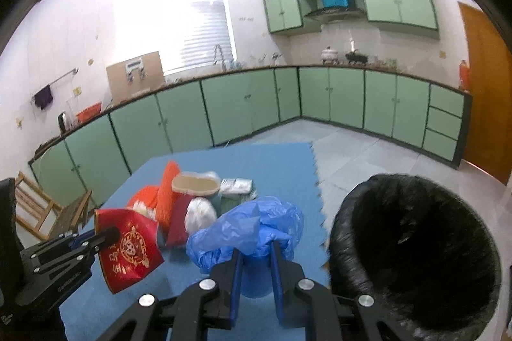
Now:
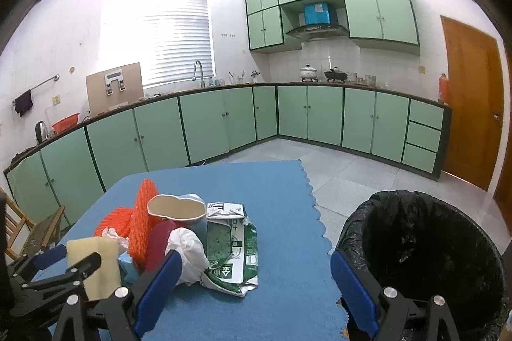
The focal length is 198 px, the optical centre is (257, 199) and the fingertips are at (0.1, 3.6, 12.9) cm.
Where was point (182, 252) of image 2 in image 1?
[198, 217]
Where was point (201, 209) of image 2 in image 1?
[216, 185]
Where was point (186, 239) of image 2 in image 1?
[201, 207]
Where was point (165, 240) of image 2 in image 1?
[185, 209]
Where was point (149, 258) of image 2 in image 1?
[172, 225]
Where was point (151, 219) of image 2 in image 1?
[174, 193]
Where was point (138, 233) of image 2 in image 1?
[164, 204]
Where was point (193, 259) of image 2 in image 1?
[205, 222]
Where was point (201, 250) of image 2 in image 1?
[213, 216]
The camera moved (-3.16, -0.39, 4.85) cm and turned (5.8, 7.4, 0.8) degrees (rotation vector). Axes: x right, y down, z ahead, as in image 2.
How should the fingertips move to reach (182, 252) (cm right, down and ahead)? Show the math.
Same point in image 1: (198, 217)
Lens distortion: too large to triangulate
Depth by eye ≈ 17.4 cm
Right of the camera ≈ -7.1 cm
Down from the camera ≈ 5.0 cm
Offset = (right, down, depth) - fingertips = (-7.1, 5.0, 17.4) - (0.1, 3.6, 12.9) = (-7.2, 1.4, 4.5) cm
Would the fingertips close on that exact spot? no
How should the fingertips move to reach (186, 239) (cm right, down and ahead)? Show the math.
Same point in image 1: (201, 207)
Lens distortion: too large to triangulate
Depth by eye ≈ 18.4 cm
Right of the camera ≈ -7.0 cm
Down from the camera ≈ 3.9 cm
Offset = (right, down, depth) - fingertips = (-7.0, 3.9, 18.4) - (0.1, 3.6, 12.9) = (-7.1, 0.3, 5.5) cm
Would the fingertips close on that exact spot? no
